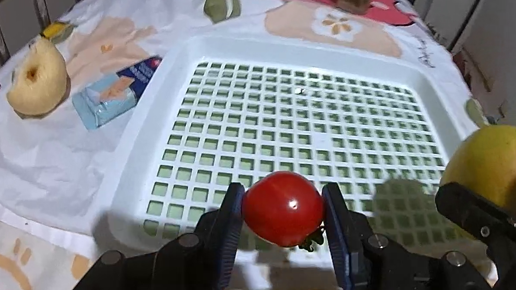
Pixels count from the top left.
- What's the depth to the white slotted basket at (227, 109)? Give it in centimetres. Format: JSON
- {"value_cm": 24.2}
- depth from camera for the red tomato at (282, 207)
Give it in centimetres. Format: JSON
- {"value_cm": 10.0}
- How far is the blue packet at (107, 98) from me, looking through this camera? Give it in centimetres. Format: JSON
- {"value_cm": 21.6}
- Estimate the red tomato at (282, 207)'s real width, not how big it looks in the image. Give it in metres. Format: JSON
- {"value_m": 0.031}
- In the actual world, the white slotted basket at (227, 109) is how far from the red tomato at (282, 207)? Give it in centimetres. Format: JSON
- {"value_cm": 15.7}
